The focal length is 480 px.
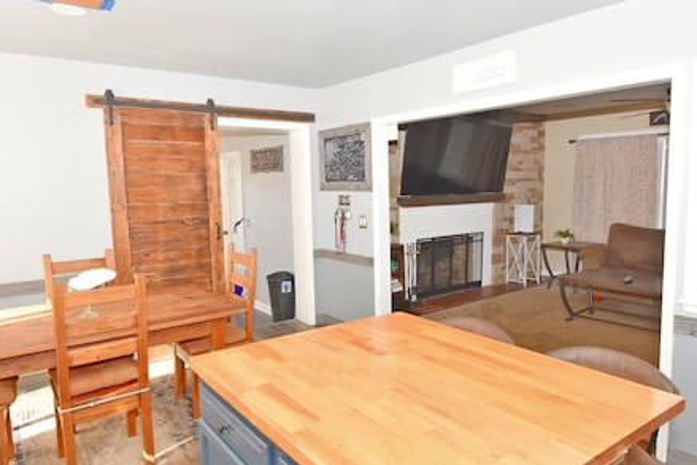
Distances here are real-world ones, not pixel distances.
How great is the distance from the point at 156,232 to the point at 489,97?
9.15ft

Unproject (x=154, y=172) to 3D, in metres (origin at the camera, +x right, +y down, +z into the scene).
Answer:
(-1.57, -0.49, 3.97)

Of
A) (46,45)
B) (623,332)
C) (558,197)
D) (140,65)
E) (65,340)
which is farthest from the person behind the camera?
(558,197)

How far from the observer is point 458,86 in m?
3.44

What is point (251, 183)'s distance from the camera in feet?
20.2

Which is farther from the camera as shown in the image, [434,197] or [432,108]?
[434,197]

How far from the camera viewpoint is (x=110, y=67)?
12.3 ft

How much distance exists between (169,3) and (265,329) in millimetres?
3200

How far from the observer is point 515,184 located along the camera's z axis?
22.8 ft

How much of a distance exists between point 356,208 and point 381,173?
437mm

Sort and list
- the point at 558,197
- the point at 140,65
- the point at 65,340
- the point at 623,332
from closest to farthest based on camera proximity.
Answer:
the point at 65,340 < the point at 140,65 < the point at 623,332 < the point at 558,197

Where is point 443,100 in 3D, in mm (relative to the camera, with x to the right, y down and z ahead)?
(710, -978, 3595)

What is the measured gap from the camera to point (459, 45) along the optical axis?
331cm

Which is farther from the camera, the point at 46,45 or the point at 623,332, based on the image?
the point at 623,332

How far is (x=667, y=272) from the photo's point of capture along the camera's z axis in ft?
8.10

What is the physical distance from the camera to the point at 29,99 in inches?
137

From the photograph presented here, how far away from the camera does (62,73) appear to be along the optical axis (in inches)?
141

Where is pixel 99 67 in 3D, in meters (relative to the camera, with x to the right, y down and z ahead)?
(-1.88, -1.25, 3.71)

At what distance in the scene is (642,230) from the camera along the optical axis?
545cm

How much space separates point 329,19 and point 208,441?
225 cm

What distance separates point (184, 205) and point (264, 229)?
1.89m

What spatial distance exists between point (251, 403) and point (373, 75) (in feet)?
11.1

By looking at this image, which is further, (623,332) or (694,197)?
(623,332)
